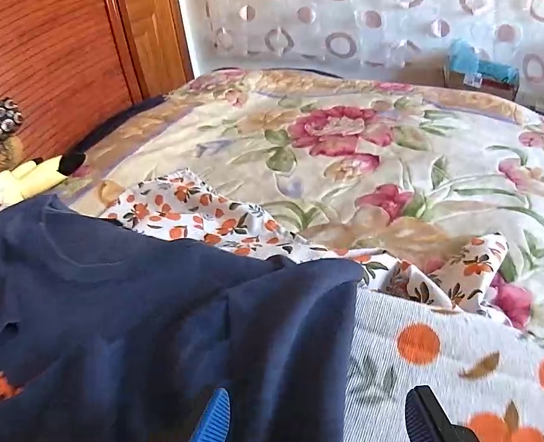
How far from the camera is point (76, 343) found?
0.144 m

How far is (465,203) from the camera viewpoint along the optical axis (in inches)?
22.12

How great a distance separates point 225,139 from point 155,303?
73.5cm

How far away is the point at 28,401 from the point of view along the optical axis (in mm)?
122

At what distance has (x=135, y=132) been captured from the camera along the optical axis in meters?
0.900

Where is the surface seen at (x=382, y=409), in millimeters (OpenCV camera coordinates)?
(41, 71, 126)

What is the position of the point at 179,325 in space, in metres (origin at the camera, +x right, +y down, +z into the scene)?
(-0.038, 0.041, 0.146)

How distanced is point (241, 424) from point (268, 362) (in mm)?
24

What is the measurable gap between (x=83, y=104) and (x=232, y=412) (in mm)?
1090

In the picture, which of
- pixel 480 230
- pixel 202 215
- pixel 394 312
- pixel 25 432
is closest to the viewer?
pixel 25 432

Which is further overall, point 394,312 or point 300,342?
point 394,312

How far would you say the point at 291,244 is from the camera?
1.700ft

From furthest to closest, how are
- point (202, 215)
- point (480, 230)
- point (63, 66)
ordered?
point (63, 66)
point (202, 215)
point (480, 230)

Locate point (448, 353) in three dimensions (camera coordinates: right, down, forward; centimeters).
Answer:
(7.4, 5.4, 13.8)

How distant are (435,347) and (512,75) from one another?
1.604 m

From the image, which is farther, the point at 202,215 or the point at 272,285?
the point at 202,215

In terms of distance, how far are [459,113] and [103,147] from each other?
0.877 meters

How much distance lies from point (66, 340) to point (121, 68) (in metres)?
1.145

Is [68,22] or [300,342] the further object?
[68,22]

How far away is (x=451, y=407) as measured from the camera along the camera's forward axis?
0.121 metres

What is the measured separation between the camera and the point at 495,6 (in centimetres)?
120.3

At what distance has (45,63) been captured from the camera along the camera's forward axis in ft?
2.659

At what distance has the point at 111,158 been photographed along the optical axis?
81.1 cm
